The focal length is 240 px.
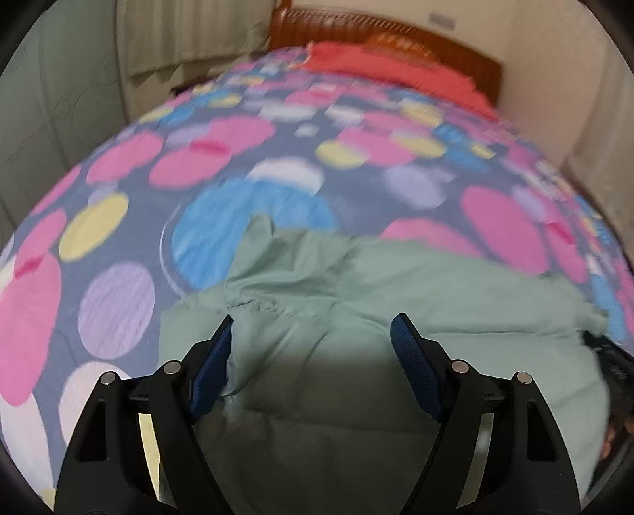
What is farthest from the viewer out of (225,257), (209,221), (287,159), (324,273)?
(287,159)

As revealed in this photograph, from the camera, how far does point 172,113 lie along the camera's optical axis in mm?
395

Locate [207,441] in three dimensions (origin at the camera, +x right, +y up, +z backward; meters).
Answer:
(-0.053, -0.089, -0.083)

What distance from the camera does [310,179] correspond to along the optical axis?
247mm

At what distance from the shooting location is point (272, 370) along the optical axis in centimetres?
10.6

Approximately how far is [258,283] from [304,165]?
0.181 m

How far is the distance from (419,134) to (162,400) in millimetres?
495

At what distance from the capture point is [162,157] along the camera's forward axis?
26.7 centimetres

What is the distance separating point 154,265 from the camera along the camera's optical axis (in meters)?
0.154

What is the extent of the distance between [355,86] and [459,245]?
0.676 meters

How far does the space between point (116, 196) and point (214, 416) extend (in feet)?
0.851

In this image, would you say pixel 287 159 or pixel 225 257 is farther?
pixel 287 159

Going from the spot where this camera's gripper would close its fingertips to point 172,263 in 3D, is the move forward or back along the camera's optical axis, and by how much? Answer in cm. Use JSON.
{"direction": "forward", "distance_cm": 2.8}

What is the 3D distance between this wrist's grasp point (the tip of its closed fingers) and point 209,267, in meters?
0.086

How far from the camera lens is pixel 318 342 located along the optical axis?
0.117m

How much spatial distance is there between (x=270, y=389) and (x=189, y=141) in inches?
13.83

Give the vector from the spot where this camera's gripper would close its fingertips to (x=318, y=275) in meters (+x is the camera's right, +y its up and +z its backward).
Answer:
(0.001, 0.024, -0.003)

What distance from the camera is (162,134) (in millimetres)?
323

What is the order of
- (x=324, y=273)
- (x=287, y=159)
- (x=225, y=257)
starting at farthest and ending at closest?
(x=287, y=159), (x=225, y=257), (x=324, y=273)

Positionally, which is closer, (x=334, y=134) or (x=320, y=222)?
(x=320, y=222)

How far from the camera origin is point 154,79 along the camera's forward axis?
1.171 metres

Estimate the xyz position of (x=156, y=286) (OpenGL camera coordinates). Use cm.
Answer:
(-11.3, -2.1, -14.4)

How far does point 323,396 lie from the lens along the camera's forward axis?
0.331ft

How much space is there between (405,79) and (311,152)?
86.2 centimetres

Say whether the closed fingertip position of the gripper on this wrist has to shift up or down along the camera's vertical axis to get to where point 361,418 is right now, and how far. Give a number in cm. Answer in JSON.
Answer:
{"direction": "down", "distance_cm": 4.1}

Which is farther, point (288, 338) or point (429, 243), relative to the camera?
point (429, 243)

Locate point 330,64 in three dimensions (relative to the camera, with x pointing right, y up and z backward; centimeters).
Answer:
(5.6, 83.7, -82.4)
